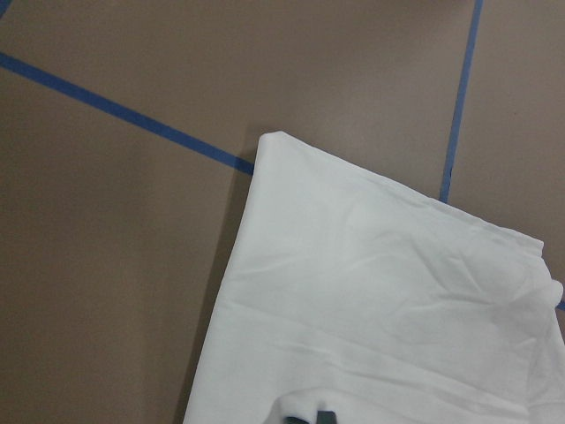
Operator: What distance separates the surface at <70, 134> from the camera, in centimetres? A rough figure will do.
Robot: It's 29 cm away.
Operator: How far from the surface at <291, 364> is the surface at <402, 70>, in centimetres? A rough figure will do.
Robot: Roughly 30 cm.
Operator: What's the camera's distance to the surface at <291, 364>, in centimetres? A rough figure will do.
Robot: That's 31 cm.
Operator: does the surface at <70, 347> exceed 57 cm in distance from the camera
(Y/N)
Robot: N
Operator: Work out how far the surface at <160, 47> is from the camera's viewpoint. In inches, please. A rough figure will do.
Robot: Depth: 13 in.
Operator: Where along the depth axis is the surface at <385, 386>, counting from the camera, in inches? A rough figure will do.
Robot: I'd estimate 13 in.
